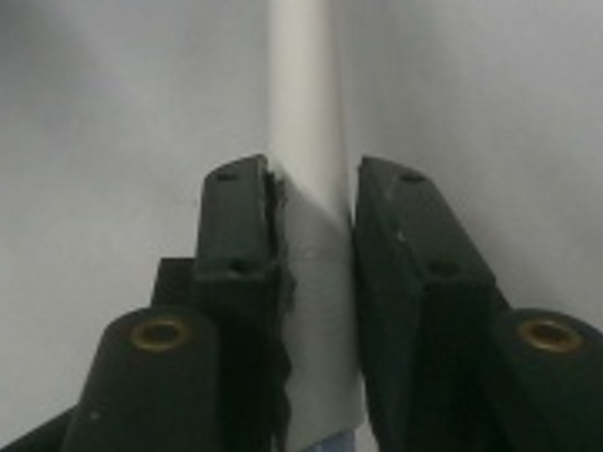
In the real scene, the point at (x=55, y=138) and the point at (x=400, y=135) are separated by 9.2 centimeters, point to point.
In camera coordinates, the point at (x=400, y=135) has a depth of 18.0 centimeters.
Of the point at (x=55, y=138) and the point at (x=172, y=292), nearest the camera position is the point at (x=172, y=292).
The vector from the point at (x=373, y=179) to the point at (x=172, y=292) has a length of 3.0 centimeters.
The distance from the point at (x=179, y=11) to the point at (x=95, y=85) is 3.2 centimeters.
By my estimate, the point at (x=319, y=303) is 8.5 centimeters from the camera.
